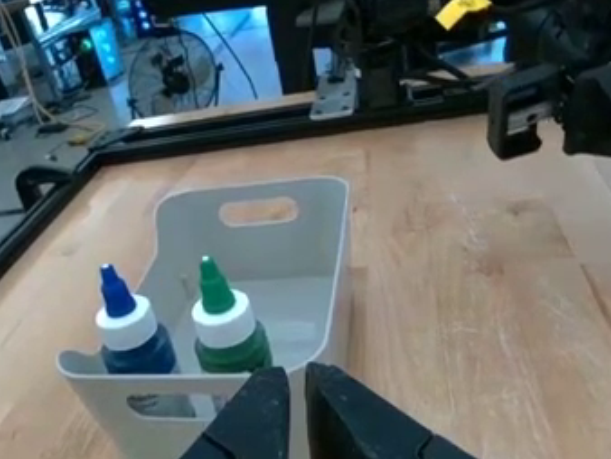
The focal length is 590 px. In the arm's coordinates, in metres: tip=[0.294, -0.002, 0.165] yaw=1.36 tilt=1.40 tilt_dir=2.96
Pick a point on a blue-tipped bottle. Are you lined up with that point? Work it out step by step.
Blue-tipped bottle: at (125, 327)
Spot straight below the gripper: below the picture
Gap right in the picture ≈ -0.078 m
Gap up in the picture ≈ 0.143 m
Picture right, in the arm's axes = (cos(yaw), sin(yaw)) = (cos(1.36), sin(1.36)) = (0.209, 0.978)
Picture up, in the arm's axes = (-sin(yaw), cos(yaw)) = (-0.978, 0.209)
Move = gap right * picture right + gap up * picture up = -0.078 * (0.209, 0.978) + 0.143 * (-0.978, 0.209) = (-0.156, -0.046) m
Goal = tip + move = (0.294, -0.002) + (-0.156, -0.046) = (0.138, -0.048) m
Distance to move = sqrt((-0.156)^2 + (-0.046)^2) = 0.163 m
Lined up (within 0.02 m)? 0.163 >= 0.02, so no
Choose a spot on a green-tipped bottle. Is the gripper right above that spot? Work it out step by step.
Green-tipped bottle: at (223, 315)
Spot straight below the gripper: below the picture
Gap right in the picture ≈ -0.030 m
Gap up in the picture ≈ 0.137 m
Picture right, in the arm's axes = (cos(yaw), sin(yaw)) = (cos(1.36), sin(1.36)) = (0.209, 0.978)
Picture up, in the arm's axes = (-sin(yaw), cos(yaw)) = (-0.978, 0.209)
Move = gap right * picture right + gap up * picture up = -0.030 * (0.209, 0.978) + 0.137 * (-0.978, 0.209) = (-0.140, -0.001) m
Goal = tip + move = (0.294, -0.002) + (-0.140, -0.001) = (0.154, -0.003) m
Distance to move = sqrt((-0.140)^2 + (-0.001)^2) = 0.140 m
Lined up (within 0.02 m)? 0.140 >= 0.02, so no
